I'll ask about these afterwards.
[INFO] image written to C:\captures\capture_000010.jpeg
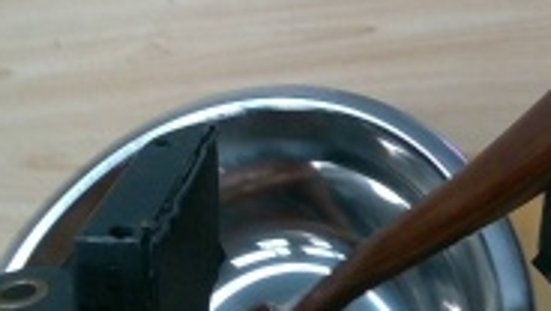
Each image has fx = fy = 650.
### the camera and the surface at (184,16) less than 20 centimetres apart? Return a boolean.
False

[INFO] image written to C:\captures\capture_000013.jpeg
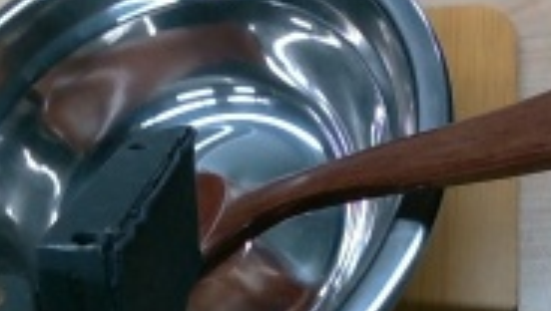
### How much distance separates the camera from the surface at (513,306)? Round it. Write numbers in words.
Fourteen centimetres

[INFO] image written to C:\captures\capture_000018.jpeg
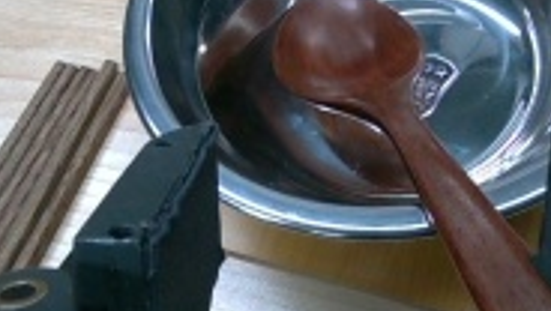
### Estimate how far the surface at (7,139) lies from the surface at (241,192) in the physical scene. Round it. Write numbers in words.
Twelve centimetres

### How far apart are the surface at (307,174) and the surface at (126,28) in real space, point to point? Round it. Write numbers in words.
Six centimetres

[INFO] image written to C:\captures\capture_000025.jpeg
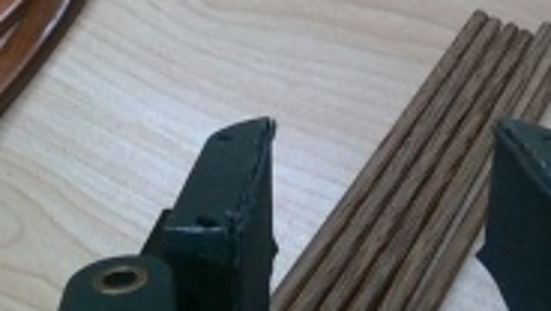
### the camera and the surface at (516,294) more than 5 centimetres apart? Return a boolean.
True

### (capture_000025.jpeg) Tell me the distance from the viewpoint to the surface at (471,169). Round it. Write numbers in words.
Seventeen centimetres

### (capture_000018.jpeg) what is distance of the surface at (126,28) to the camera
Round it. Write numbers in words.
Seventeen centimetres

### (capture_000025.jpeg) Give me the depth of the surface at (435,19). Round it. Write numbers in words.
Twenty centimetres

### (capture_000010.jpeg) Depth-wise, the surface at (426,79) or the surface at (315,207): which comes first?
The surface at (315,207)

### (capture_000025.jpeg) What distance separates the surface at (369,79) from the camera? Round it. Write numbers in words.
Nineteen centimetres

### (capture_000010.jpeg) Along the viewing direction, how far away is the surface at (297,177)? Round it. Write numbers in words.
Nineteen centimetres

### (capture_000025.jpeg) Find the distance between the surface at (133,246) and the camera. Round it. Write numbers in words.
Eighteen centimetres

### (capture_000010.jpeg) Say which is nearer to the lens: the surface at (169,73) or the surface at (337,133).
The surface at (337,133)

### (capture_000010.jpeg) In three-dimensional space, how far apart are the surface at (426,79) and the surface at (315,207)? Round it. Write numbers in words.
Eight centimetres

